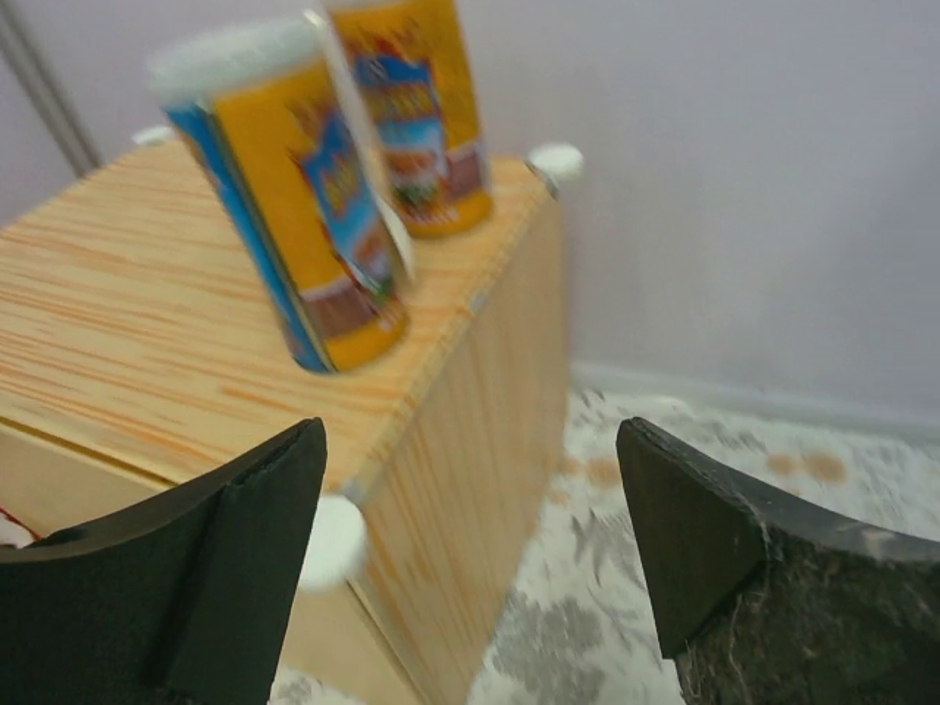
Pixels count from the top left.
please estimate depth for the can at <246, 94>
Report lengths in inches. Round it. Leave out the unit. 8
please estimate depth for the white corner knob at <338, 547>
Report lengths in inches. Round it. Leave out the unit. 8
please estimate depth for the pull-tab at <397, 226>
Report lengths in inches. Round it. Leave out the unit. 12
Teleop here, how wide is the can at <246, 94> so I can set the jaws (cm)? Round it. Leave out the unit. 6
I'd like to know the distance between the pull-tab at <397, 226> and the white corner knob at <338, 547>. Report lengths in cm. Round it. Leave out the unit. 16
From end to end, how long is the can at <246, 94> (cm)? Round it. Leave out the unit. 15
